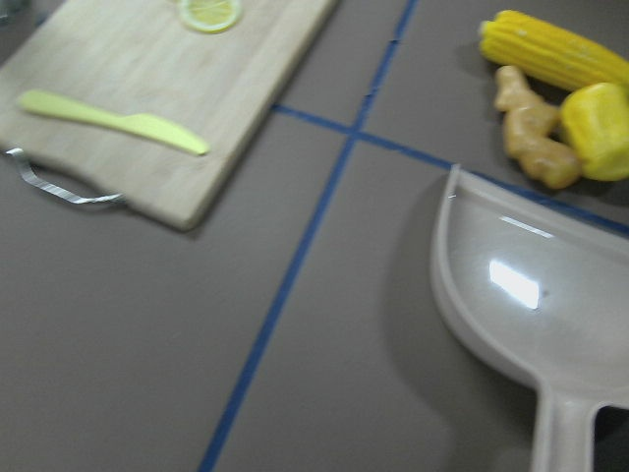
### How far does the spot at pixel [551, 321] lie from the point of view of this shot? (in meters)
0.366 meters

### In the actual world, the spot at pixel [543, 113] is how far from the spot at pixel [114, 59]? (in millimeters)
407 millimeters

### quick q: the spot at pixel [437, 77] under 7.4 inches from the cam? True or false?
false

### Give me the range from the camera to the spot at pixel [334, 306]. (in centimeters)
36.6 centimeters

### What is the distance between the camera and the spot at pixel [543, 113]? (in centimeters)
41.3 centimeters

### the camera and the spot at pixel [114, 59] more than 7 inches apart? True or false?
true

